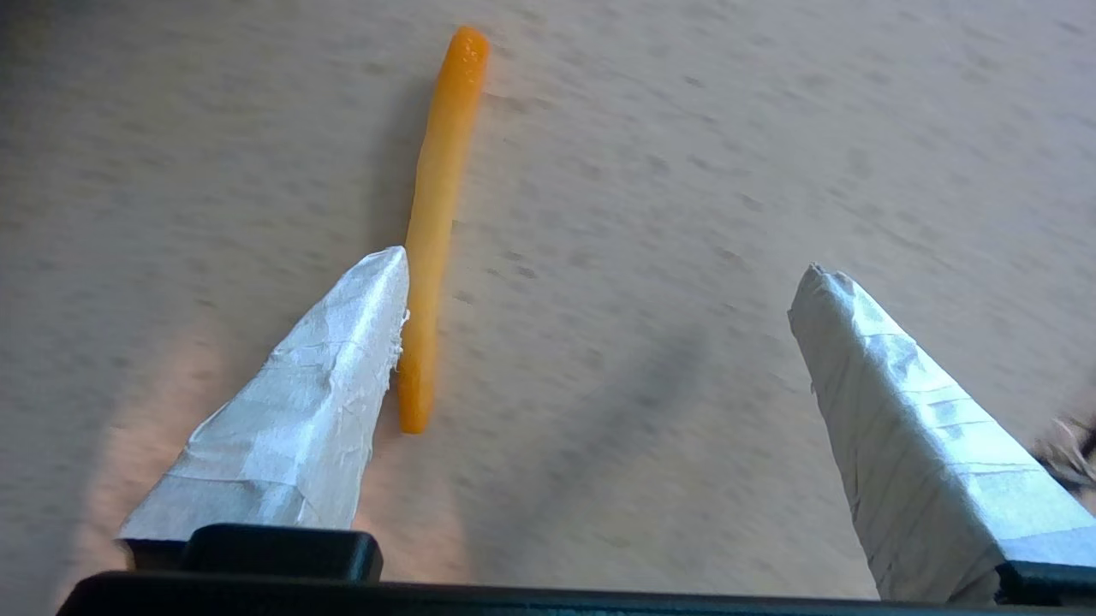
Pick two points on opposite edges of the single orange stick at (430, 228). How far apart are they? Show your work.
Real size ≈ 1.0 cm
Opposite edges: (408, 225), (451, 232)
Size in pixels = √((451 − 408)² + (232 − 225)²) = 44 px
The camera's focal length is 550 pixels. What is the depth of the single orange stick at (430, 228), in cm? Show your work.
Distance = focal length × real size ÷ size in pixels = 550 × 1.0 ÷ 44 = 12.5 cm
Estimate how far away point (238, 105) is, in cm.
12.5
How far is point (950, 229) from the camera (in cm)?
13.5
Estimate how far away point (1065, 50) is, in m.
0.124
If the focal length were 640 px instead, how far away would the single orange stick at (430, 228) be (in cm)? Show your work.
Distance = focal length × real size ÷ size in pixels = 640 × 1.0 ÷ 44 = 14.5 cm
